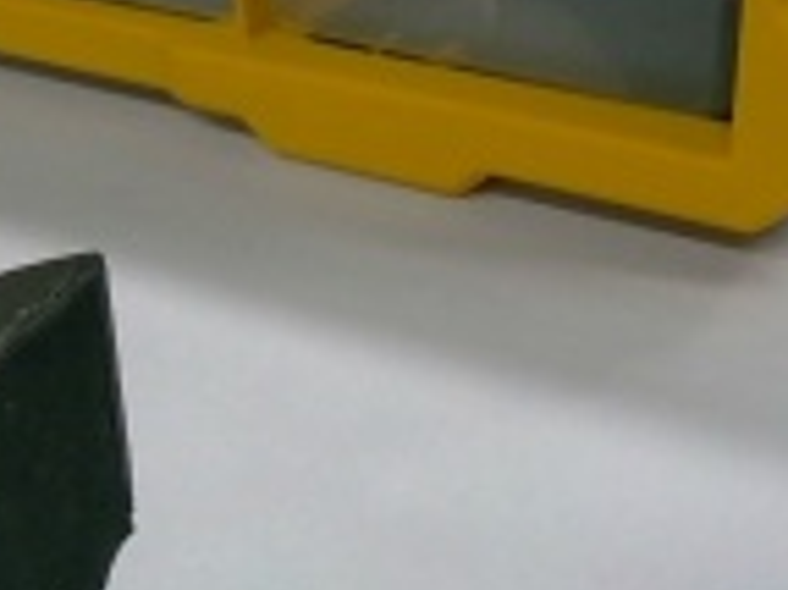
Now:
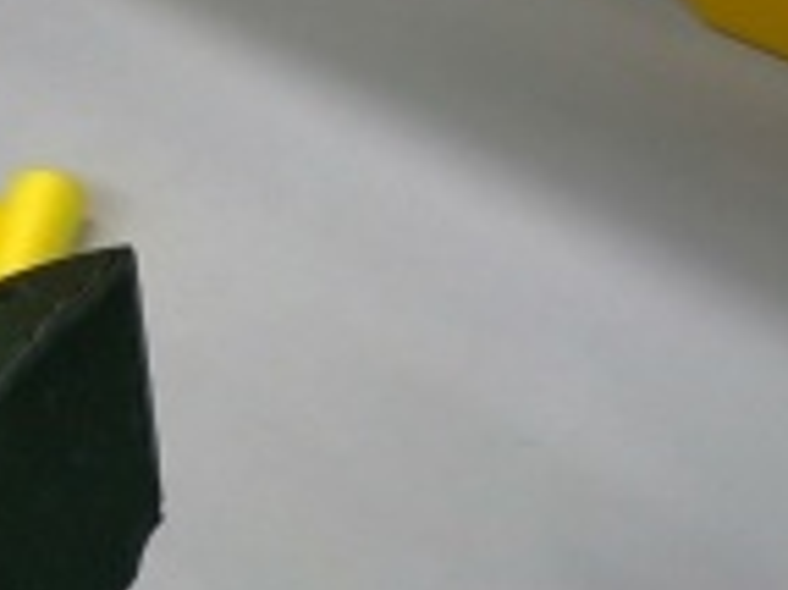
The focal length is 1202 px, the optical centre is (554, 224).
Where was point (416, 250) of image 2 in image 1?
hidden
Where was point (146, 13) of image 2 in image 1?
out of view
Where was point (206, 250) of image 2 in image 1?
out of view
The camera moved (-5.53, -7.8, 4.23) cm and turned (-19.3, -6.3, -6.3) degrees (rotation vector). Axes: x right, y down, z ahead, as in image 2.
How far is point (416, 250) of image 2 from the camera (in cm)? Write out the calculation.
Match in image 1: hidden, so can't triangulate
Depth ≈ 19.1 cm
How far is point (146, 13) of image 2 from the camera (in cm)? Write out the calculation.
Match in image 1: out of view, so can't triangulate
Depth ≈ 22.5 cm
